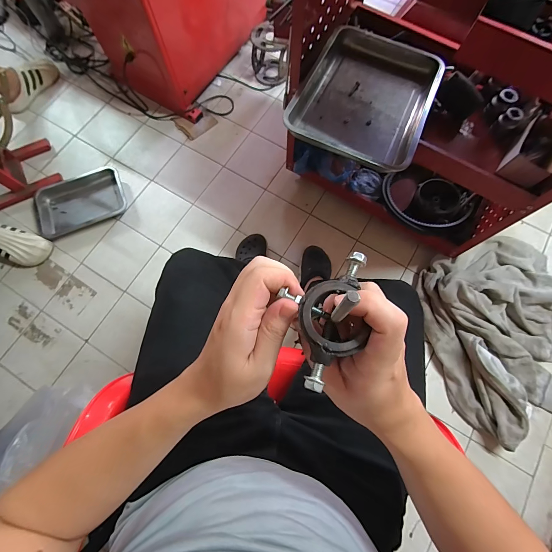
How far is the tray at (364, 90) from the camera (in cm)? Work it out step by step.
Edge pixels: (293, 96), (418, 145)
True span ≈ 31.5 cm
Span in the image = √((418 − 293)² + (145 − 96)²) = 134 px
Focal length ≈ 280 px
Distance = focal length × true span / span in the image = 280 × 31.5 / 134 = 65.8 cm
